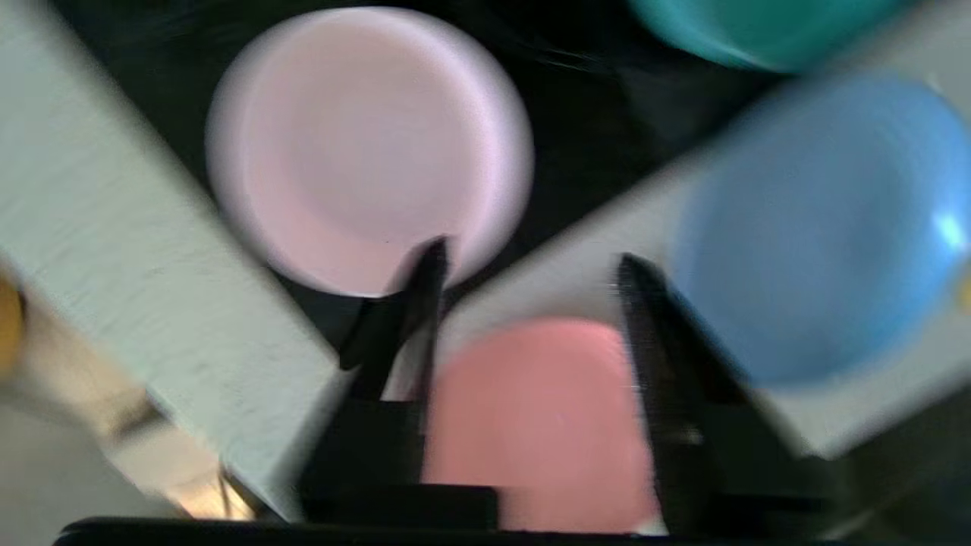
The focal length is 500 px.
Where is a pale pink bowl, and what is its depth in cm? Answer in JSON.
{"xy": [369, 141], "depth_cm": 26.1}
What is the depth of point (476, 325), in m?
0.30
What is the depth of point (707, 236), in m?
0.32
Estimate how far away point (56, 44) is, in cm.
24.4
